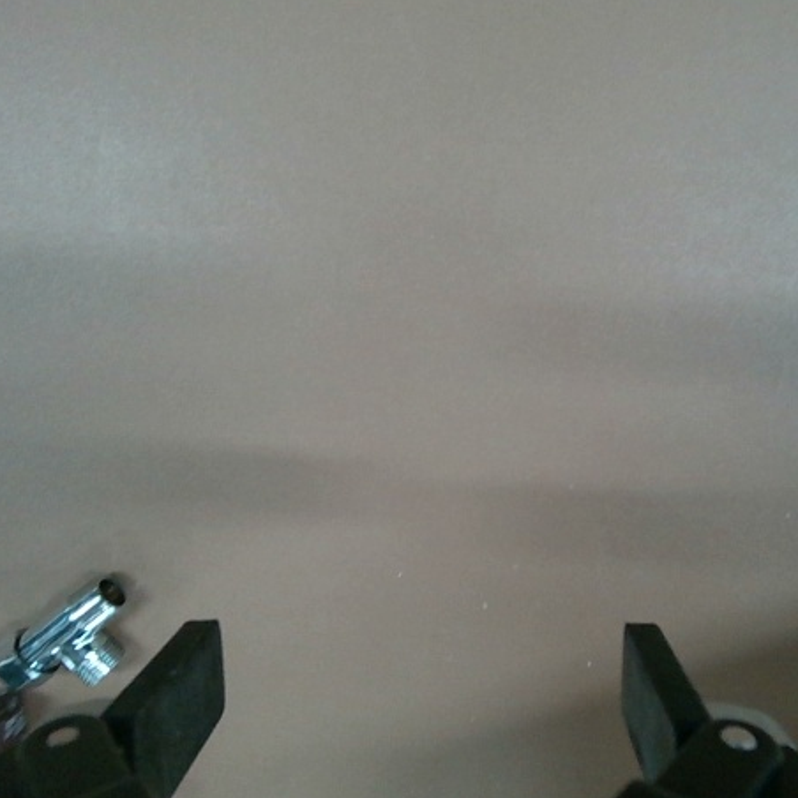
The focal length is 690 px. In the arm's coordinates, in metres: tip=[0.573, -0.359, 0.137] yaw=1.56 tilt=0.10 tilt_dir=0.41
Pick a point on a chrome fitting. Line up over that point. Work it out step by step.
Chrome fitting: at (73, 641)
Where the gripper would land: (428, 485)
Offset right in the picture ≈ -0.157 m
Offset up in the picture ≈ -0.062 m
Picture right, in the arm's axes = (cos(yaw), sin(yaw)) = (cos(1.56), sin(1.56)) = (0.011, 1.000)
Picture up, in the arm's axes = (-sin(yaw), cos(yaw)) = (-1.000, 0.011)
Move = offset right × picture right + offset up × picture up = -0.157 × (0.011, 1.000) + (-0.062) × (-1.000, 0.011) = (0.060, -0.158) m
Target = tip + move = (0.573, -0.359) + (0.060, -0.158) = (0.633, -0.517) m
Distance to move = √(0.060² + (-0.158)²) = 0.169 m
Lined up before moving (within 0.02 m)? 0.169 ≥ 0.02, so no
